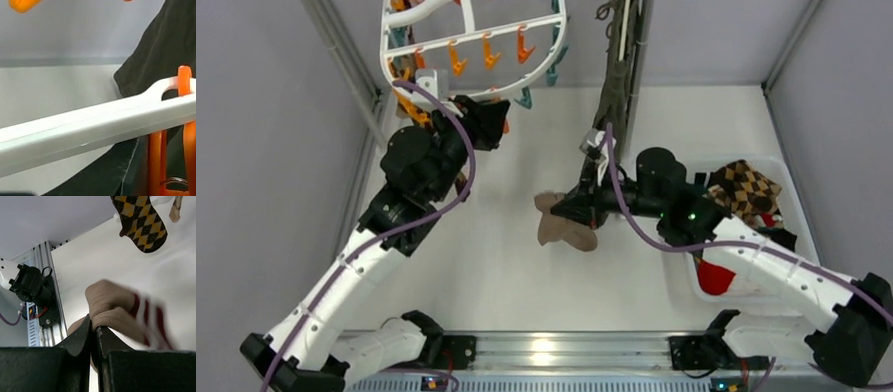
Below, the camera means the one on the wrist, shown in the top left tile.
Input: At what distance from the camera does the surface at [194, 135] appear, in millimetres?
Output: Roughly 116 millimetres from the viewpoint.
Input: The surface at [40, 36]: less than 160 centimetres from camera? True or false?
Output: true
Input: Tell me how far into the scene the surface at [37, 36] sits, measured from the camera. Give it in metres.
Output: Its depth is about 0.705 metres.
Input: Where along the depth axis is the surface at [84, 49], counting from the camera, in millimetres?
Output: That's 759 millimetres.
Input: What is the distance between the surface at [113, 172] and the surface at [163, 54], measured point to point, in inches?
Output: Somewhere around 18.4 inches.
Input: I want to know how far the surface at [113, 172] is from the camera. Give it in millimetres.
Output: 95 millimetres from the camera.
